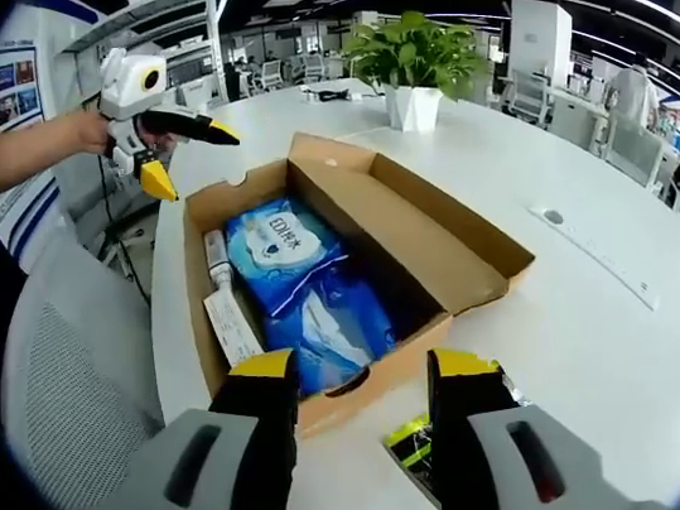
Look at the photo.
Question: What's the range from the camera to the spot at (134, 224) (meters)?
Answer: Roughly 1.869 meters.

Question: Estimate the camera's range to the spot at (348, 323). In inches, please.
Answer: Roughly 8.4 inches.

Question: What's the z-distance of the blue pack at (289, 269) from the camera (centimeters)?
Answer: Roughly 26.2 centimeters.

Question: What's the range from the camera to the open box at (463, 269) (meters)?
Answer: Roughly 0.229 meters.

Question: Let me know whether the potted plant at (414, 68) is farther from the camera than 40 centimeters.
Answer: Yes.

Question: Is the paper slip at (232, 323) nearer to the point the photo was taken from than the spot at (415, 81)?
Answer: Yes.

